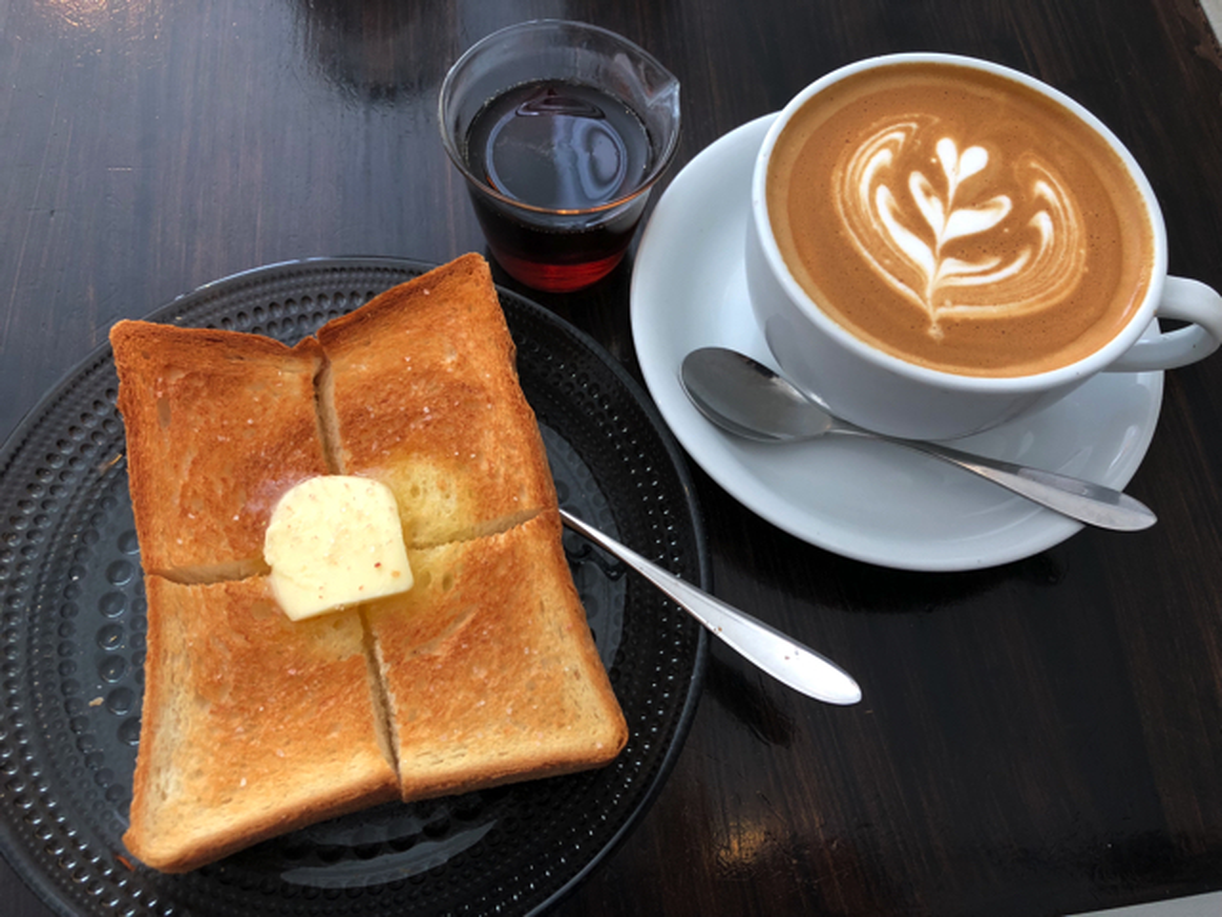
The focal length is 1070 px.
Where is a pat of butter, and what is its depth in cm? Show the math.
Pixel: (335, 545)
Opposite edges: (272, 585), (398, 509)
Size in pixels = sqrt((398 - 272)**2 + (585 - 509)**2) = 147 px
Physical size ~ 3.4 cm
Depth = focal length * physical size / size in pixels = 1070 * 3.4 / 147 = 24.7 cm
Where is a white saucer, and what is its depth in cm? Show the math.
Pixel: (842, 467)
Opposite edges: (632, 276), (1121, 535)
Size in pixels = sqrt((1121 - 632)**2 + (535 - 276)**2) = 553 px
Physical size ~ 14.2 cm
Depth = focal length * physical size / size in pixels = 1070 * 14.2 / 553 = 27.5 cm
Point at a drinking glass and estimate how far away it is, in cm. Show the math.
Pixel: (558, 146)
Opposite edges: (554, 20), (564, 291)
Size in pixels = sqrt((564 - 554)**2 + (291 - 20)**2) = 271 px
Physical size ~ 7.3 cm
Depth = focal length * physical size / size in pixels = 1070 * 7.3 / 271 = 28.8 cm
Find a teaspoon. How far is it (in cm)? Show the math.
Pixel: (802, 417)
Opposite edges: (680, 375), (1154, 520)
Size in pixels = sqrt((1154 - 680)**2 + (520 - 375)**2) = 496 px
Physical size ~ 12.5 cm
Depth = focal length * physical size / size in pixels = 1070 * 12.5 / 496 = 27.0 cm
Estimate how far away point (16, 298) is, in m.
0.292
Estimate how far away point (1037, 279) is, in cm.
25.3
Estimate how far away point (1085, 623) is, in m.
0.284
